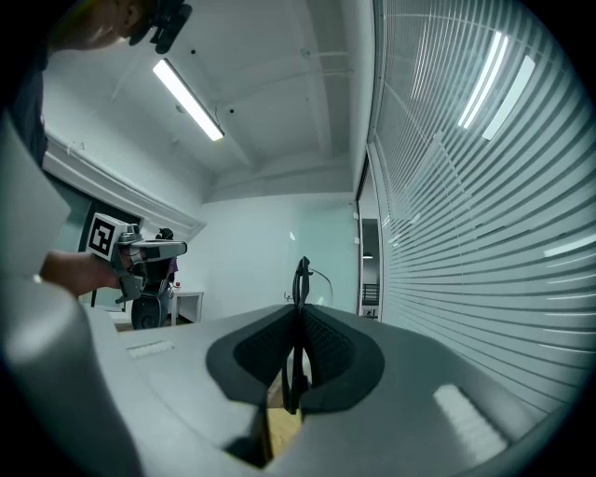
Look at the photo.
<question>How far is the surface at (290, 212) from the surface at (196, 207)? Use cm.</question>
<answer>around 214.4cm</answer>
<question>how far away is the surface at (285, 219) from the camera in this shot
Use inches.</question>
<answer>around 79.9in</answer>
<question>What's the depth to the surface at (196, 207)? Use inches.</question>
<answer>around 101.2in</answer>
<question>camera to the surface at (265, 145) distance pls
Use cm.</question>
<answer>around 221.3cm</answer>
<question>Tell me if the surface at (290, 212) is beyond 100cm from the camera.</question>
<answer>yes</answer>
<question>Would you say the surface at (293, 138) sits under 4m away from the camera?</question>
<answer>yes</answer>
